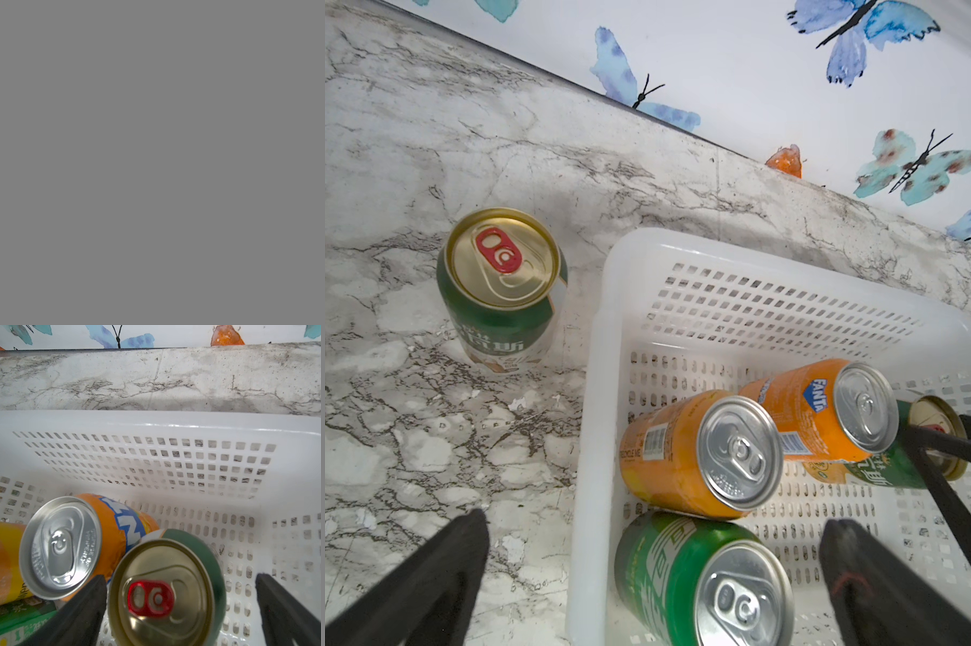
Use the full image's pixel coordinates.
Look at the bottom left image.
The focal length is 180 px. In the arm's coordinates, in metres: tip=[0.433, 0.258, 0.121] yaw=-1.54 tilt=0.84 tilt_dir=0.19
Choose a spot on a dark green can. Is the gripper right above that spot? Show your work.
Dark green can: at (163, 591)
Where the gripper would land: (178, 587)
Gap right in the picture: about -0.005 m
Gap up in the picture: about -0.001 m
Picture right, in the arm's axes = (cos(yaw), sin(yaw)) = (cos(-1.54), sin(-1.54)) = (0.031, -1.000)
Picture up, in the arm's axes = (-sin(yaw), cos(yaw)) = (1.000, 0.031)
Move = gap right * picture right + gap up * picture up = -0.005 * (0.031, -1.000) + (-0.001) * (1.000, 0.031) = (-0.001, 0.005) m
New position = tip + move = (0.433, 0.258) + (-0.001, 0.005) = (0.432, 0.263) m
Distance to move = sqrt((-0.001)^2 + 0.005^2) = 0.005 m
Lined up (within 0.02 m)? 0.005 < 0.02, so yes
